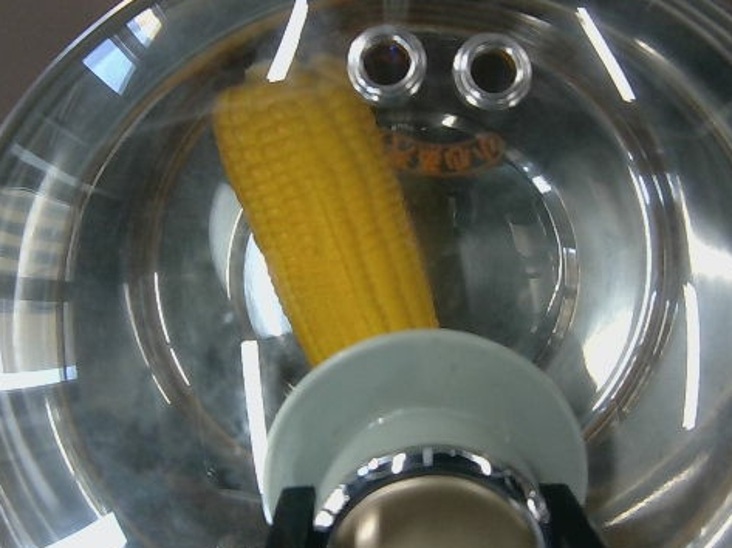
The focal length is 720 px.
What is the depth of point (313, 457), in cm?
15.2
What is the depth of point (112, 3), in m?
0.289
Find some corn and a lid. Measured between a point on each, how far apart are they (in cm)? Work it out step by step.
Corn: pixel (313, 181), depth: about 21.2 cm
Lid: pixel (630, 194), depth: about 24.9 cm
Gap across the image: about 10.7 cm
Depth gap = 24.9 - 21.2 = 3.7 cm
Distance = sqrt(gap across the image^2 + depth gap^2) = sqrt(10.7^2 + 3.7^2) = 11.3 cm
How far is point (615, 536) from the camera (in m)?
0.233
